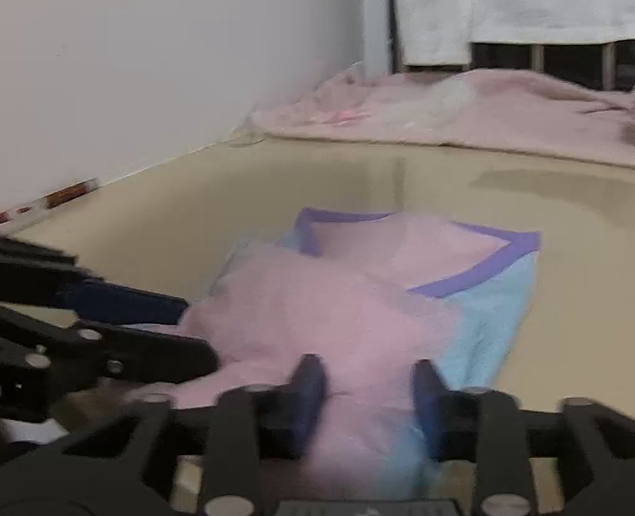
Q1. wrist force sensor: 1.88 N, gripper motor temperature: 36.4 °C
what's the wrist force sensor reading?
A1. the wrist force sensor reads 1.88 N.

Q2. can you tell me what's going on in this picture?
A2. black robot grippers are reaching toward a pink and blue cloth with purple edging on a beige surface, with more pink fabric lying near the back.

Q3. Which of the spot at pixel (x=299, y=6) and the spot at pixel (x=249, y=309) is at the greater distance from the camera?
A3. The spot at pixel (x=299, y=6) is more distant.

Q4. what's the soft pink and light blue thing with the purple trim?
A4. a piece of folded fabric

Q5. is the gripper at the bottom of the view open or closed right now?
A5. it's open

